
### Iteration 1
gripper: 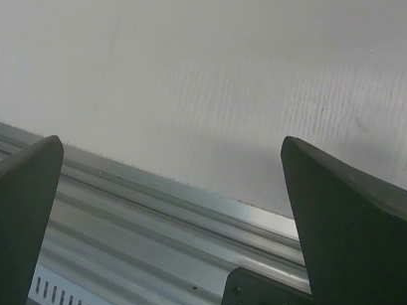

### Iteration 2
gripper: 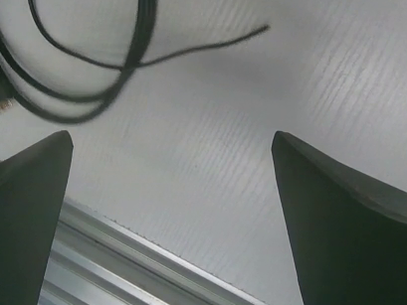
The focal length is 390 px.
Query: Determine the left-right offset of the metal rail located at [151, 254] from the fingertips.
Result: left by 1.4 centimeters
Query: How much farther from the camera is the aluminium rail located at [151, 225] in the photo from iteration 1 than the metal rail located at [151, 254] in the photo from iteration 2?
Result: 5.8 centimeters
